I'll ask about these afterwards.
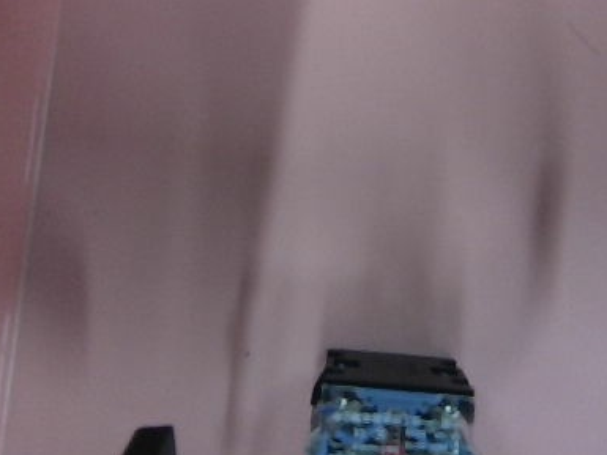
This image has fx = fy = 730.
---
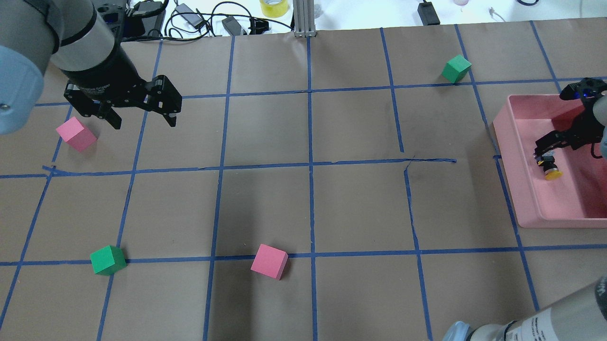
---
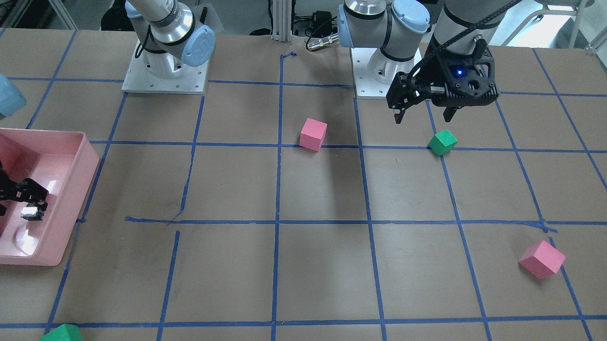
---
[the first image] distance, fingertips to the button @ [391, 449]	0.008 m
